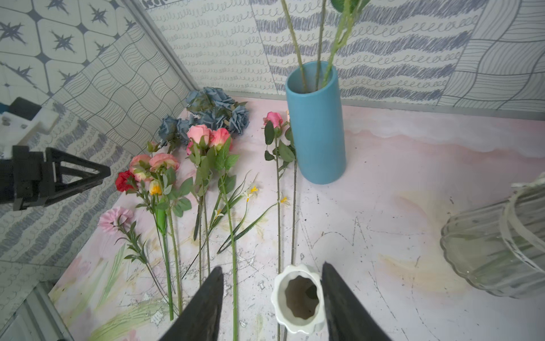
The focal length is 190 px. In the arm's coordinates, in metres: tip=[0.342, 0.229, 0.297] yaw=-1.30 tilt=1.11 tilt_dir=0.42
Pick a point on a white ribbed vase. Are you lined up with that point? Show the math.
White ribbed vase: pixel (297, 297)
Where the gripper would land, going straight down: (305, 295)
Offset right in the image ≈ -0.007 m
Offset up in the image ≈ -0.002 m
Image right, in the arm's axes = (cos(yaw), sin(yaw)) = (cos(-1.30), sin(-1.30)) = (0.267, -0.964)
Image up, in the arm's axes = (-sin(yaw), cos(yaw)) = (0.964, 0.267)
Move = offset right × image right + offset up × image up = -0.007 × (0.267, -0.964) + (-0.002) × (0.964, 0.267) = (-0.004, 0.006) m
Goal = tip + move = (0.342, 0.229) + (-0.004, 0.006) = (0.338, 0.235) m
Length of the move = √((-0.004)² + 0.006²) = 0.007 m
Lined up (within 0.02 m)? 0.007 < 0.02, so yes
